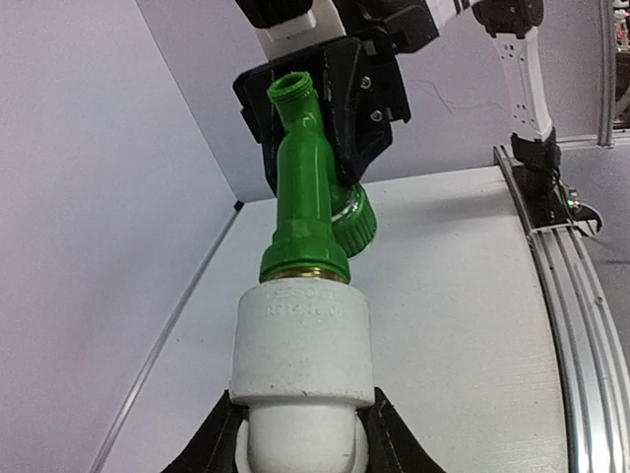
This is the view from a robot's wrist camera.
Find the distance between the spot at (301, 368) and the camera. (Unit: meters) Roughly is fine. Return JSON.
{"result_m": 0.07}
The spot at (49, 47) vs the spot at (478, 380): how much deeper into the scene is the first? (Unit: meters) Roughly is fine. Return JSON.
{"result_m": 0.09}
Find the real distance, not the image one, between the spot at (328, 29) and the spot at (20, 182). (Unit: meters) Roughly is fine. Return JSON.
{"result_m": 0.57}
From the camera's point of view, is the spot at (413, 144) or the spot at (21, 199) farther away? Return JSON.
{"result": "spot at (413, 144)"}
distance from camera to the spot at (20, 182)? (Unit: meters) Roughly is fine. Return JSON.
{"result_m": 0.43}
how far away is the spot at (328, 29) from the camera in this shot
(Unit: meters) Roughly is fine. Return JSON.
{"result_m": 0.16}
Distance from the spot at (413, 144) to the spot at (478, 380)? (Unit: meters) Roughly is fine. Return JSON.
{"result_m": 0.56}
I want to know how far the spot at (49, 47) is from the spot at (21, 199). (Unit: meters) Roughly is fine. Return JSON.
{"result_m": 0.31}
